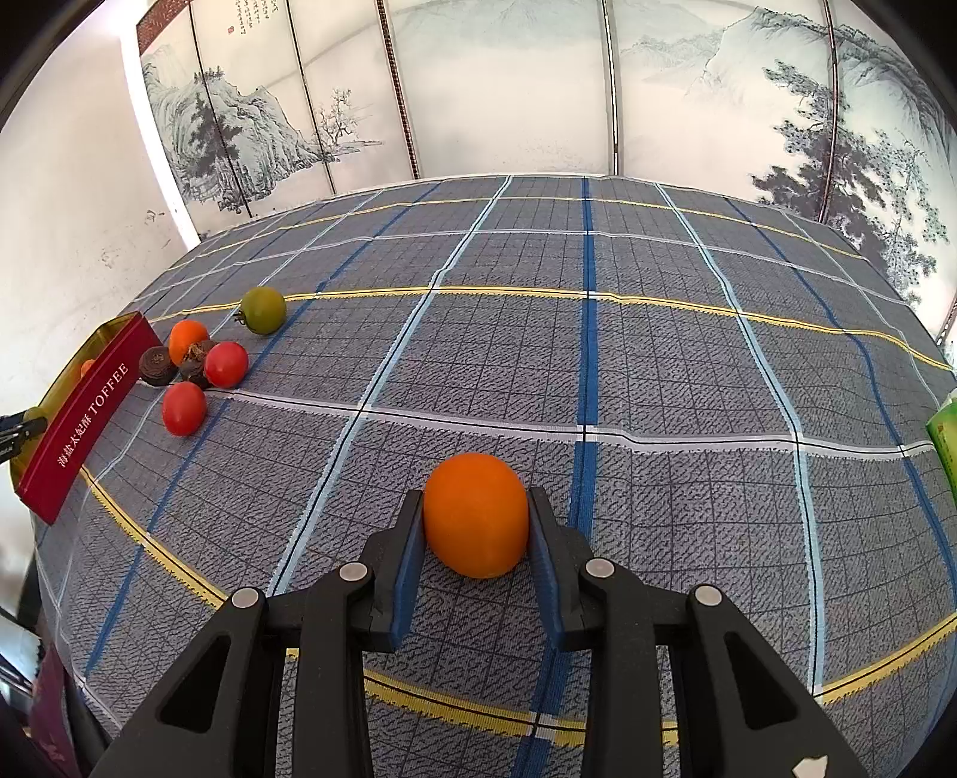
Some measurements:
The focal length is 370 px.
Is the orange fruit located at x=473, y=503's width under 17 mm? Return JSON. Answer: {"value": false}
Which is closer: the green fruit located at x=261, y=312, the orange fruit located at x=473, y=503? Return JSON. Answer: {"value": "orange fruit"}
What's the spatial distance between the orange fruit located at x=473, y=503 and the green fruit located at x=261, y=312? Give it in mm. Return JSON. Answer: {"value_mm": 217}
